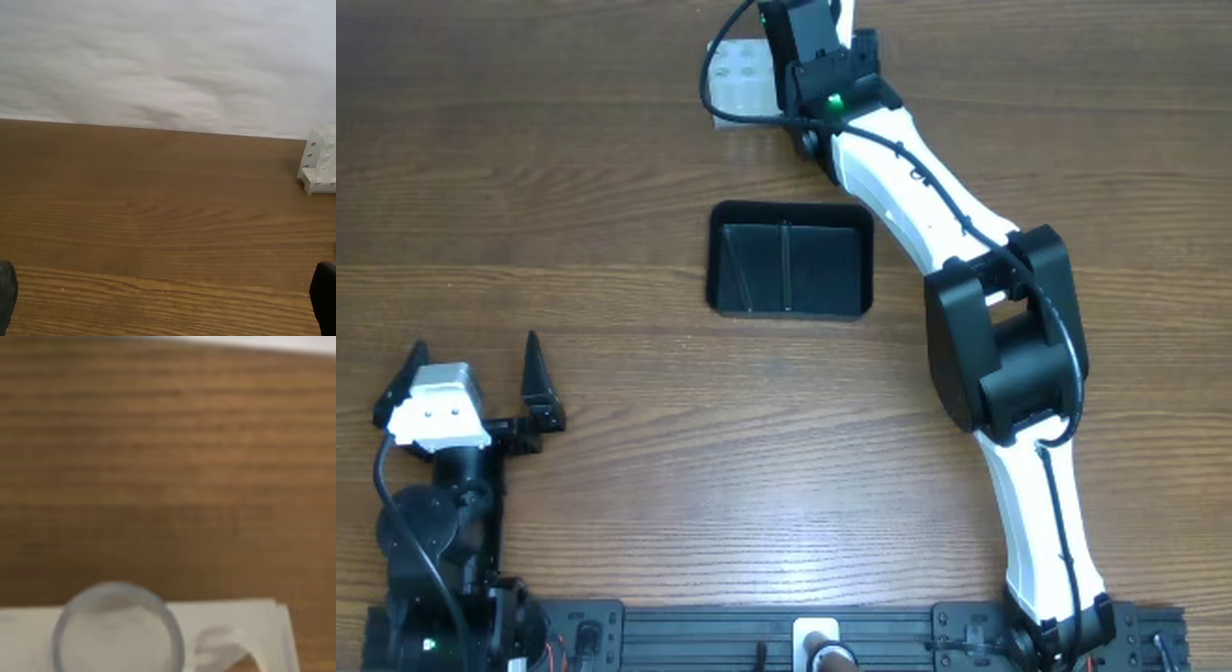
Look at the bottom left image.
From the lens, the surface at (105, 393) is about 25.8 cm away.
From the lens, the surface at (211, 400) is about 26.8 cm away.
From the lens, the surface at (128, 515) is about 23.5 cm away.
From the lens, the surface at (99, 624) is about 11.9 cm away.
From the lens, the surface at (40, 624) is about 11.9 cm away.
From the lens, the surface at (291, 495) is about 25.5 cm away.
